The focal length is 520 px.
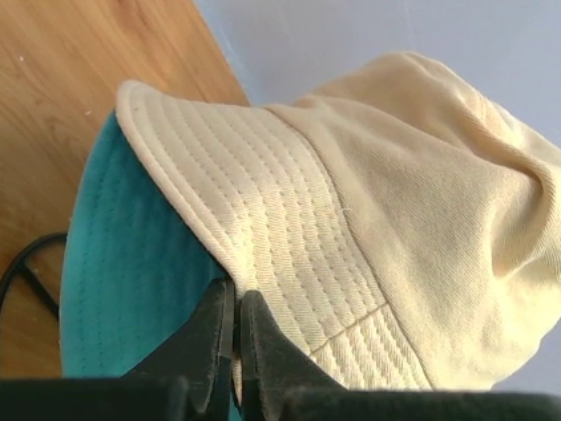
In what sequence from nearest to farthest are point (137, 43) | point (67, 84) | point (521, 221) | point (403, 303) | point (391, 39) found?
point (403, 303)
point (521, 221)
point (67, 84)
point (137, 43)
point (391, 39)

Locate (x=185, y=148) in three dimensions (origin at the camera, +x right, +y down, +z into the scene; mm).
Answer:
(-31, -20, 167)

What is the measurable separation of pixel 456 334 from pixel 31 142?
260mm

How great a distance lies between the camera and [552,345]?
882mm

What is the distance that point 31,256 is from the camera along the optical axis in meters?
0.286

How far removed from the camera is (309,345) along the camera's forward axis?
6.30 inches

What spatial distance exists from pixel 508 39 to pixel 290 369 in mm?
745

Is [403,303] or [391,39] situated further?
[391,39]

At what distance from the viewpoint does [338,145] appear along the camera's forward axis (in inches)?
7.54

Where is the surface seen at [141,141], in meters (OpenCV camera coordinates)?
(-0.043, -0.022, 0.160)

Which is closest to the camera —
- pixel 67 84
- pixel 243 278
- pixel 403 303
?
pixel 243 278

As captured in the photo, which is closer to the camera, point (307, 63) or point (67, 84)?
point (67, 84)

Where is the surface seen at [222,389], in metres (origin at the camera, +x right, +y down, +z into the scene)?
(-0.009, 0.028, 0.078)

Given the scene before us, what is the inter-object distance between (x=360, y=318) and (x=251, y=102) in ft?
2.138

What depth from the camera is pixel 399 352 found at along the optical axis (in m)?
0.174

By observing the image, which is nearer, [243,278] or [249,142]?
[243,278]

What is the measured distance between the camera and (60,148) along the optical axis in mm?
333

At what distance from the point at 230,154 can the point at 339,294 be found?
0.190ft

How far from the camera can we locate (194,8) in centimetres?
62.6

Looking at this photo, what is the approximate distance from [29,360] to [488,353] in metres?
0.227

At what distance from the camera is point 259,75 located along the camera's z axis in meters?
0.759

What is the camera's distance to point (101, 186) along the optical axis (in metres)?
0.181

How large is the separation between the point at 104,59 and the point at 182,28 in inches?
7.43
